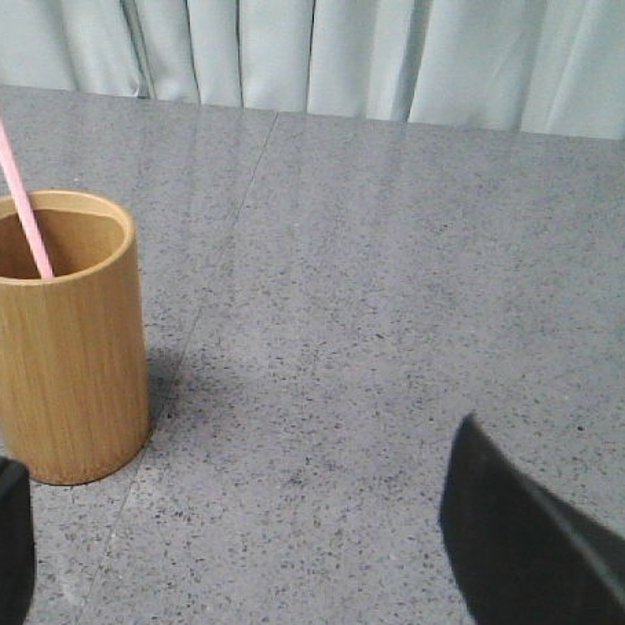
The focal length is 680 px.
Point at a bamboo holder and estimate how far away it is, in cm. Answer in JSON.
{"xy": [61, 340], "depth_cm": 29.8}
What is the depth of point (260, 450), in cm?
37.5
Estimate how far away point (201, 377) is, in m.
0.420
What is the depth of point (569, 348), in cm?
44.4
